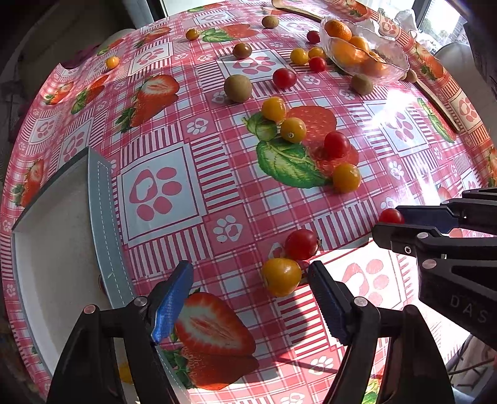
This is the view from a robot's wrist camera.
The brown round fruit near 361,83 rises 22 mm from the table.
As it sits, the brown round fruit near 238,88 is 24 mm tall.
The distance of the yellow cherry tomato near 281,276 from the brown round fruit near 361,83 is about 201 mm.
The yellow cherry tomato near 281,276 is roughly 23 mm across.
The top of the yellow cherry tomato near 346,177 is 18 mm above the table.
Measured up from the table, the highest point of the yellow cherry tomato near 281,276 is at 19 mm.
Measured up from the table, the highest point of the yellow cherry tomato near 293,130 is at 18 mm.
